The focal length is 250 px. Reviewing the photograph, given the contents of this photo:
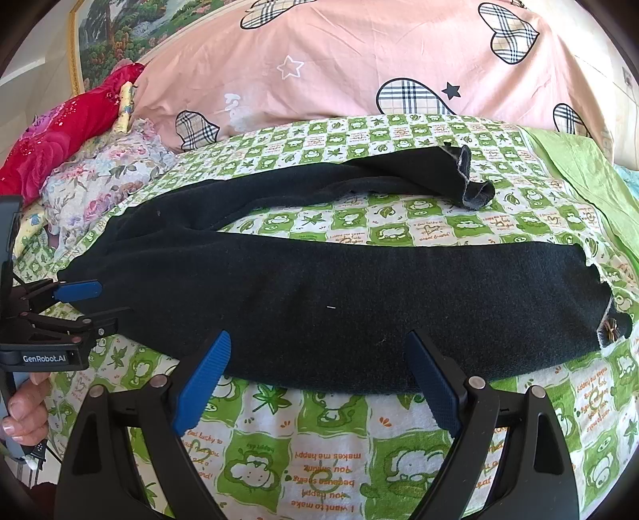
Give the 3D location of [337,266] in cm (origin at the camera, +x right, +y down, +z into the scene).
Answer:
(1.6, 0.2, 19.2)

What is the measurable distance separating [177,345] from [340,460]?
143 millimetres

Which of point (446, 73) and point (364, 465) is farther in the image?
point (446, 73)

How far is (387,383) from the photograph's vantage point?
0.368ft

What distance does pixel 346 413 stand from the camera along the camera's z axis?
0.110 metres

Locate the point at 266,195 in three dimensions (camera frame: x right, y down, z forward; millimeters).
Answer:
(-66, -90, 312)

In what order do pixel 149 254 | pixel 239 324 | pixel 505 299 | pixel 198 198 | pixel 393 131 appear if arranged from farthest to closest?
pixel 393 131 > pixel 198 198 > pixel 149 254 > pixel 239 324 > pixel 505 299

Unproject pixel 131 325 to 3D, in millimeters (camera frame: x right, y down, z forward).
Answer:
(-178, 60, 183)

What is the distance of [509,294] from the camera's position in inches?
4.65

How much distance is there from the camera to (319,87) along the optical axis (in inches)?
17.12

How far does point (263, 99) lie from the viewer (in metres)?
0.463

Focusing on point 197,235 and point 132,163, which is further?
point 132,163

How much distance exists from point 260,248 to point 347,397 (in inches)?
6.16

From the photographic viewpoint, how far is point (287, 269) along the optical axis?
203 millimetres

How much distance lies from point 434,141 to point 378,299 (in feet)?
1.139

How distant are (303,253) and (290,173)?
0.519 ft

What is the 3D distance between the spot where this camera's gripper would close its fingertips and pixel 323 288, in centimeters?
5.3

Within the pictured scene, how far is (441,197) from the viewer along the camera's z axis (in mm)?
253

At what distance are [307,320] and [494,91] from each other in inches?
24.57

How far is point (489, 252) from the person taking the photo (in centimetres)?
15.0

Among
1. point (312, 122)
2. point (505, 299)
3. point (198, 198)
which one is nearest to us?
point (505, 299)

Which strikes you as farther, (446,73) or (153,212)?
(446,73)

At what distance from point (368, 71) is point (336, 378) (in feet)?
1.811

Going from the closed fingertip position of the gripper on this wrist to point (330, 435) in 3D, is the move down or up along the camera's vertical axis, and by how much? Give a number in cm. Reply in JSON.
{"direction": "down", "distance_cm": 5.0}

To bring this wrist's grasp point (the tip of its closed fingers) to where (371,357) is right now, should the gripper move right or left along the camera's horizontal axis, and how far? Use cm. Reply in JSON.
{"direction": "right", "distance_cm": 2.9}

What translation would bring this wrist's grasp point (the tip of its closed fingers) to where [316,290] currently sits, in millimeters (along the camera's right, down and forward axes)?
(-1, -17, 50)

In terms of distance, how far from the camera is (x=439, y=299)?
0.138 metres
